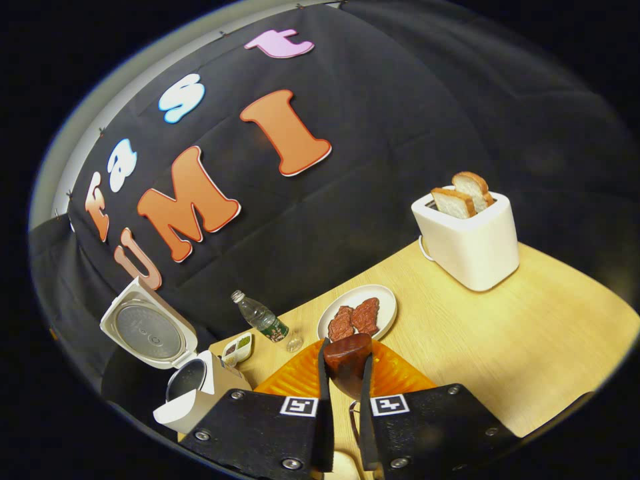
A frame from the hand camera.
In terms of distance to the camera, which is greater: the wooden spoon near [347, 361] or the spot at [488, 162]?
A. the wooden spoon near [347, 361] B. the spot at [488, 162]
B. the spot at [488, 162]
Work out how far the toaster near [469, 243] is from the camera's viewpoint.
A. 4.8 inches B. 10.2 inches
B. 10.2 inches
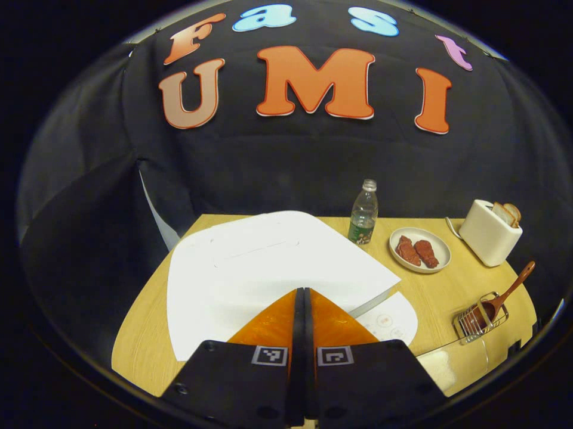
In terms of distance to the camera, which is greater: the rice cooker near [271, 262] or the spot at [295, 117]?
A. the spot at [295, 117] B. the rice cooker near [271, 262]
A. the spot at [295, 117]
Work out how far the spot at [303, 256] is from the camera's viewpoint.
A. 13.0 inches B. 5.2 inches C. 20.6 inches D. 8.3 inches
D. 8.3 inches
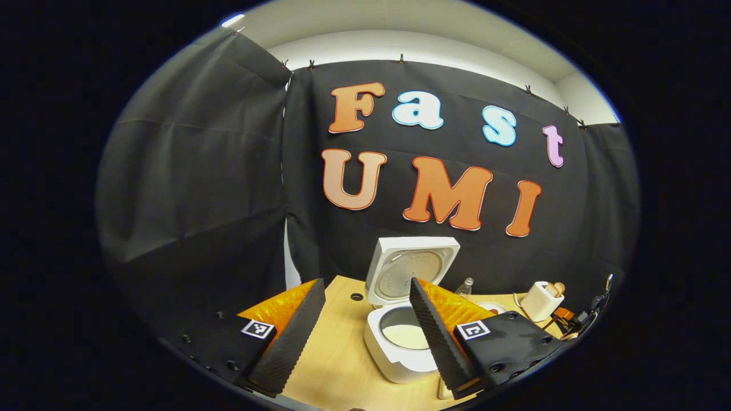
In terms of distance to the camera, which is greater: the spot at [328, 333] or the spot at [450, 182]?
A. the spot at [328, 333] B. the spot at [450, 182]
B. the spot at [450, 182]
Work out how far the spot at [466, 211] is from the camera's viewpoint.
A. 27.7 inches B. 57.5 inches
A. 27.7 inches
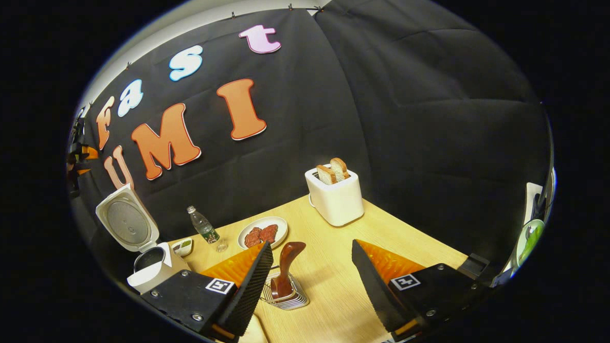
In terms of distance to the camera, which is greater: the small bottle near [202, 226] or the small sauce dish near [182, 247]?
A. the small bottle B. the small sauce dish
B. the small sauce dish
Work out how far the dark wooden spoon near [286, 268] is from the camera's viewpoint.
A. 3.5 inches B. 8.1 inches C. 12.3 inches D. 5.3 inches
B. 8.1 inches
